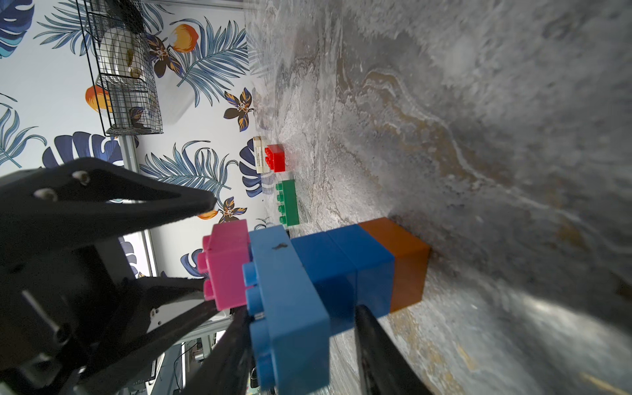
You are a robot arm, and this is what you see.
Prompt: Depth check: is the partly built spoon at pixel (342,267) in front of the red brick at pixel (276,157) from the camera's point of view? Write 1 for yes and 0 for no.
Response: 1

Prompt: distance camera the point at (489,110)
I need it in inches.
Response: Its depth is about 2.9 in.

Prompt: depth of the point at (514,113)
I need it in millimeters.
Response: 66 mm, roughly.

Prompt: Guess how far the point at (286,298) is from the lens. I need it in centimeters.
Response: Looks like 7.4 cm.

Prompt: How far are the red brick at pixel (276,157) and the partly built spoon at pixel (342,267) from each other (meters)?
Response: About 0.290 m apart.

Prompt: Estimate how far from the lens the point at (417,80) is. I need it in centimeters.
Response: It's about 9.8 cm away.

